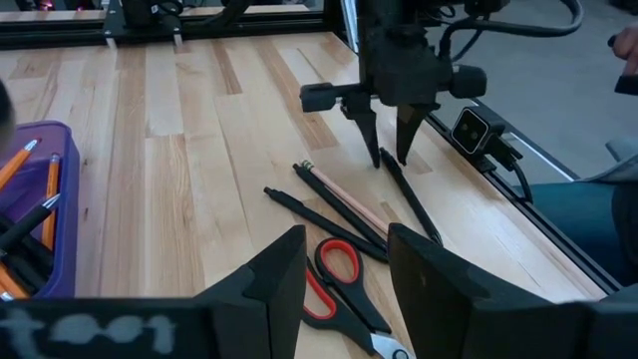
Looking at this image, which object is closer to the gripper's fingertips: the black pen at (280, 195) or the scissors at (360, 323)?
the scissors
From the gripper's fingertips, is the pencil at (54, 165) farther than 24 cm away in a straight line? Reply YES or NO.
YES
